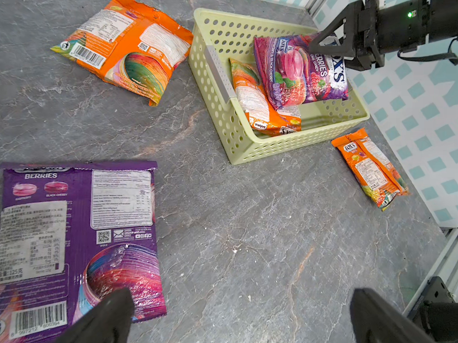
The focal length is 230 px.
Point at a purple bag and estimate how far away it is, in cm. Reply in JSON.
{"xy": [301, 78], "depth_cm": 37.8}
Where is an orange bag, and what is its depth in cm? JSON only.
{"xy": [130, 44], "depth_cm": 31.3}
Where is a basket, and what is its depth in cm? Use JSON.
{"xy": [224, 32], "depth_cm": 37.5}
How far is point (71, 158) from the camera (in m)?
0.26
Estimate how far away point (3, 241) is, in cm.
19.3
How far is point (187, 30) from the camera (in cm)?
38.7
